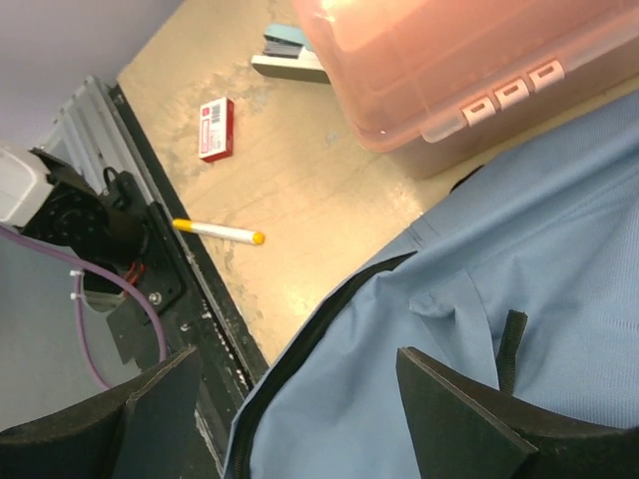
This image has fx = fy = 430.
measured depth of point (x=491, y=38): 22.6 cm
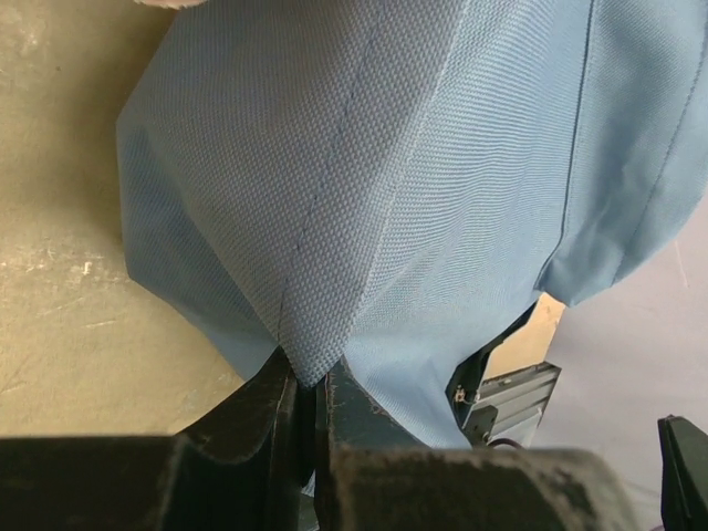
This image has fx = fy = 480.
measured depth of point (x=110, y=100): 17.2 cm
